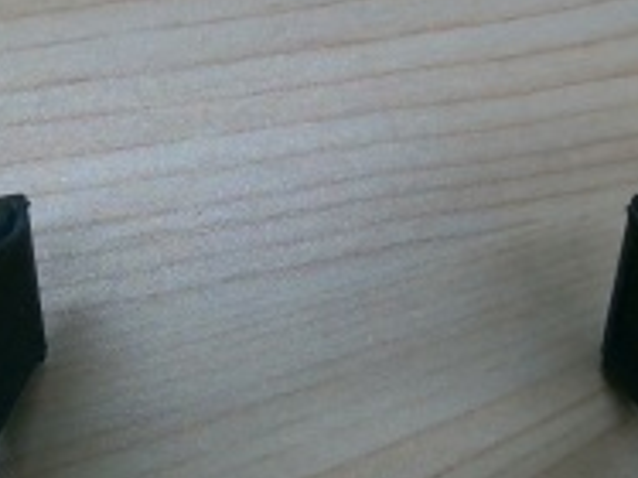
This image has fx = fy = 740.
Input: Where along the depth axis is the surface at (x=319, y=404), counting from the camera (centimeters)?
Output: 12.7cm
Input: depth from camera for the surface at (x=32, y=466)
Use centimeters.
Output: 11.9cm
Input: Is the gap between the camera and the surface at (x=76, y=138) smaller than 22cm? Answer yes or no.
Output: yes
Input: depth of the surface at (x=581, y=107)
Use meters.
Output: 0.148m
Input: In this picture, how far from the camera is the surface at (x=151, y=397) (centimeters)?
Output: 12.4cm
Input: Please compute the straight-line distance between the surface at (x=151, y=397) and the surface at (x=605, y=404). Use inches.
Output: 3.1in
